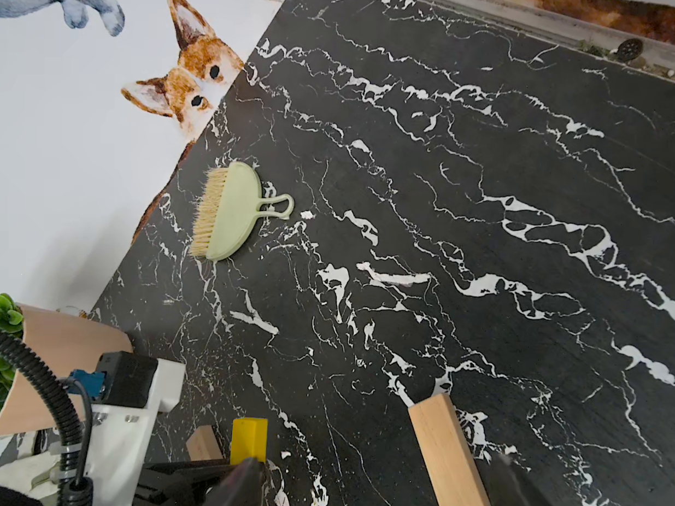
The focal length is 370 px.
Input: How deep is the yellow block at column 249, row 429 relative to the fingertips, in the gripper's pointing direction?
[1] 12 inches
[2] 24 inches
[3] 6 inches
[4] 3 inches
Output: 3
Input: Fingertips: closer than 10 inches to the tan wood block at column 464, row 504?
[1] Yes
[2] No
Output: 1
Input: In which direction and by how much should the end effector translate sideways to align with the yellow block at column 249, row 429?
[1] 4 inches right
[2] 4 inches left
Output: 2
